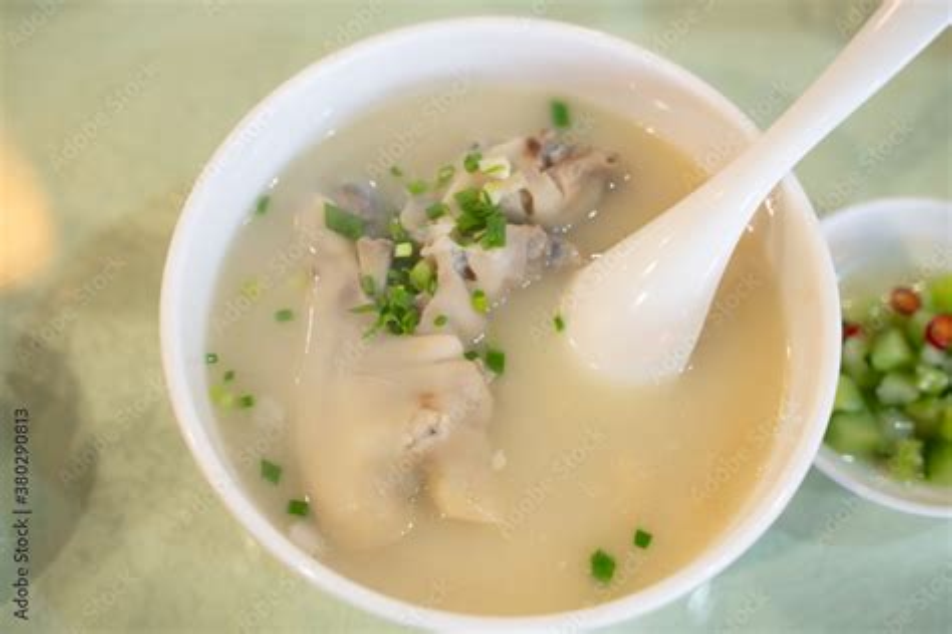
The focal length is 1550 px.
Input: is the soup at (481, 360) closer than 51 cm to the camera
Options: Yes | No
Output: Yes
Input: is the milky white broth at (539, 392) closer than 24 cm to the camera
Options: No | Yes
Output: No
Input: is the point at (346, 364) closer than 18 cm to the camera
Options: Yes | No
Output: No
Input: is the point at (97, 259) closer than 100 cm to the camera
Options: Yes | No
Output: Yes
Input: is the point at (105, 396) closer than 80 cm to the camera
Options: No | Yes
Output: Yes
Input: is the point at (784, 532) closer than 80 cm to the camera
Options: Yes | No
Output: Yes
